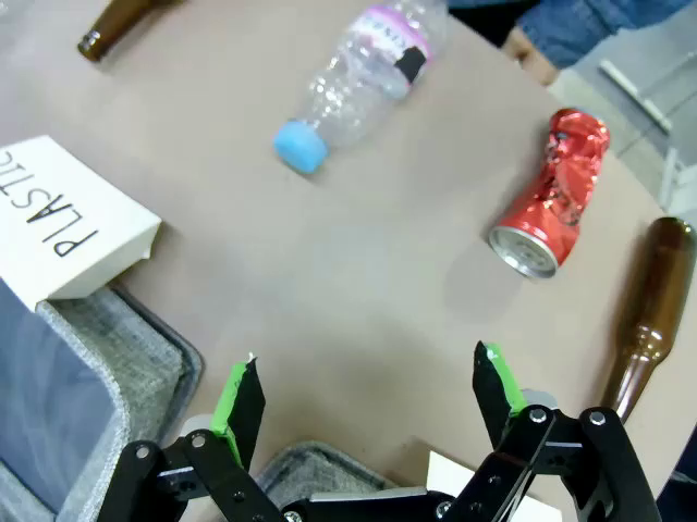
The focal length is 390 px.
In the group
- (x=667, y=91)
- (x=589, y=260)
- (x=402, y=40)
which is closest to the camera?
(x=402, y=40)

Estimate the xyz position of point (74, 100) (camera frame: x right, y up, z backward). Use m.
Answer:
(-0.220, 0.135, -0.244)

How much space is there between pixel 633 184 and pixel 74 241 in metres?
0.426

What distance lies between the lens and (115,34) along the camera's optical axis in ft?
0.741

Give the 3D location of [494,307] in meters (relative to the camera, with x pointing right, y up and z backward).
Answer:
(0.103, -0.027, -0.266)

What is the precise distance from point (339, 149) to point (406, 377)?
161 mm

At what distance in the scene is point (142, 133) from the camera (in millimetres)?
249

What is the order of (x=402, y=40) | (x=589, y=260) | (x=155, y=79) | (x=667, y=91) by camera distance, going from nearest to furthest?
(x=402, y=40) < (x=155, y=79) < (x=589, y=260) < (x=667, y=91)

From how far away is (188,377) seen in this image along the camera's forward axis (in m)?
0.228

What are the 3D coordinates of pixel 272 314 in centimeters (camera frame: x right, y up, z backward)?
(-4.8, -2.9, -24.8)

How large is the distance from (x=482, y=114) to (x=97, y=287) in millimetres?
289

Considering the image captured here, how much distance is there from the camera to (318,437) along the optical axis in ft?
0.800

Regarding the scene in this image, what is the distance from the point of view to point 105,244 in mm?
178

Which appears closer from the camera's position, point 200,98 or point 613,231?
point 200,98

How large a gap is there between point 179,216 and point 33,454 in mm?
224

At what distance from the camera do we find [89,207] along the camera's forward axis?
18.8cm

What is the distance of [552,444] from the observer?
88mm

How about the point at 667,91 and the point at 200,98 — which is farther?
the point at 667,91

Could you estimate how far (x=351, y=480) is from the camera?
23.6 cm

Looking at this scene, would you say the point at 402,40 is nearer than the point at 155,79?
Yes

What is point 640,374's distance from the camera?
9.16 inches

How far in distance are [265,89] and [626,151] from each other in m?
1.646

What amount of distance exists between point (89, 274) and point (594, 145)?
0.327m
